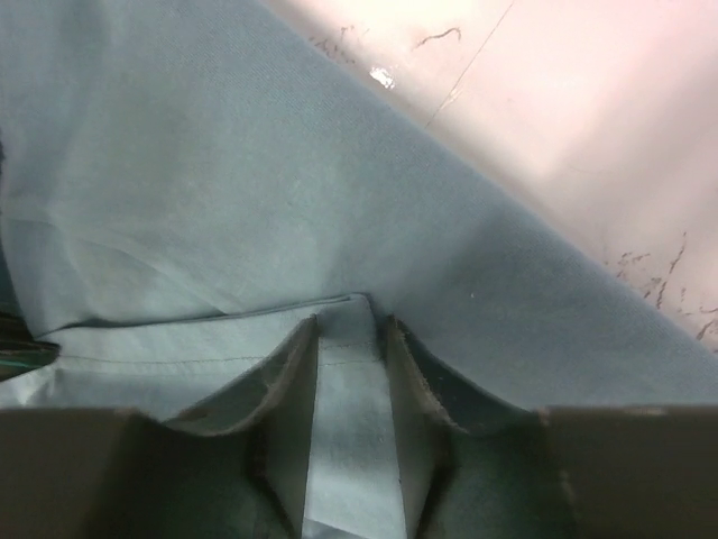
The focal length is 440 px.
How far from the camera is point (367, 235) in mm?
139

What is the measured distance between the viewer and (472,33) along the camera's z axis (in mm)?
120

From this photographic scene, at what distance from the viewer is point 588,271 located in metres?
0.122

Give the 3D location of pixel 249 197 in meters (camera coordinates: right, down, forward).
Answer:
(-0.036, -0.025, 0.149)

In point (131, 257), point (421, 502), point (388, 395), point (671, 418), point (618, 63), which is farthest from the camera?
point (131, 257)

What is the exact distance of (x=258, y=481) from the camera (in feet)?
0.193

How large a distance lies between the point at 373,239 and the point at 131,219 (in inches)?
3.84

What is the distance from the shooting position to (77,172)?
6.77 inches

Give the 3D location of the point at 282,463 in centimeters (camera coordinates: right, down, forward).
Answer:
(-1.3, 3.3, 7.5)

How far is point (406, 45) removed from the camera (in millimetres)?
126

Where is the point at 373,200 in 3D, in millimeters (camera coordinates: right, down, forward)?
(5, -21, 134)

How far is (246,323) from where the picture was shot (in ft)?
0.544

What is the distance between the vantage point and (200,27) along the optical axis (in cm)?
13.5

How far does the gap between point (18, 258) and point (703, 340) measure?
0.262 meters

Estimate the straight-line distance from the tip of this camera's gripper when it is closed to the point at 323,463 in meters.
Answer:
0.057

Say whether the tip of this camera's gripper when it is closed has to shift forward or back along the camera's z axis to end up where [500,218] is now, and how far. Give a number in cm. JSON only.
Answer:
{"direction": "back", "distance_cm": 2.4}

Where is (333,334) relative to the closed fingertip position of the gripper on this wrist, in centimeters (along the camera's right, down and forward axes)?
(-0.6, 0.2, 0.7)

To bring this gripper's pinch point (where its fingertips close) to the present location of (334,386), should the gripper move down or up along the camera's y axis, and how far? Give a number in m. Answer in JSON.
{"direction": "down", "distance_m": 0.022}

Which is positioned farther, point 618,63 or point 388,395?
point 388,395

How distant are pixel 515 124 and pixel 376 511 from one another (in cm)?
14.1

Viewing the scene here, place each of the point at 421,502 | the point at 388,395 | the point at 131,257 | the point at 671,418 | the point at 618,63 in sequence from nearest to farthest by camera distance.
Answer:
the point at 671,418 < the point at 421,502 < the point at 618,63 < the point at 388,395 < the point at 131,257

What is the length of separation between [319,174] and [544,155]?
0.218ft

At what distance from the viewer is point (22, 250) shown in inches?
7.59

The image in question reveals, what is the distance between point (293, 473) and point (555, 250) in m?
0.090

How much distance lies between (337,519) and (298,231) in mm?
112

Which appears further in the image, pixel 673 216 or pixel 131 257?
pixel 131 257

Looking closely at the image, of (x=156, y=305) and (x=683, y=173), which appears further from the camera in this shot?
(x=156, y=305)
